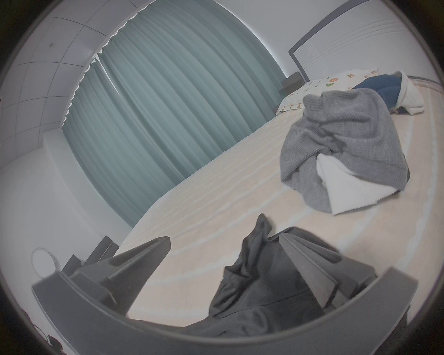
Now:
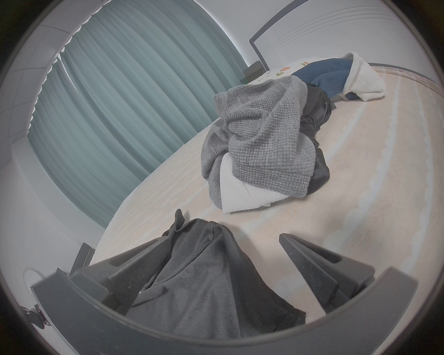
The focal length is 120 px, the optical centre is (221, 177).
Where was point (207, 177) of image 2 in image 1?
[287, 179]
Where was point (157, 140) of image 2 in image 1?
[196, 146]
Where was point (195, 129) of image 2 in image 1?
[234, 138]
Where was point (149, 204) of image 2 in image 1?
[197, 207]
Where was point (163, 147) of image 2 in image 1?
[200, 154]
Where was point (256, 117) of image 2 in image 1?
[363, 120]
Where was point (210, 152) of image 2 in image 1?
[302, 152]
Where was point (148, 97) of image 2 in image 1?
[189, 103]
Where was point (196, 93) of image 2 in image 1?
[236, 102]
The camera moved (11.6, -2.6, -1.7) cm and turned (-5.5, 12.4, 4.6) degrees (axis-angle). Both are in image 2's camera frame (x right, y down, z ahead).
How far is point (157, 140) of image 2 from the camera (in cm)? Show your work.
Same point in image 1: (196, 146)
Lens distortion: too large to triangulate
Depth by eye ≈ 118.4 cm
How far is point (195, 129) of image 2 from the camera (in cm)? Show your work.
Same point in image 1: (234, 138)
Lens distortion: small
Corrected for the turn = (234, 138) rotated by (5.5, -12.4, -4.6) degrees = (204, 125)
Shift in x = 204 − 195 = 9 px, too small to triangulate
Depth by eye ≈ 124.0 cm
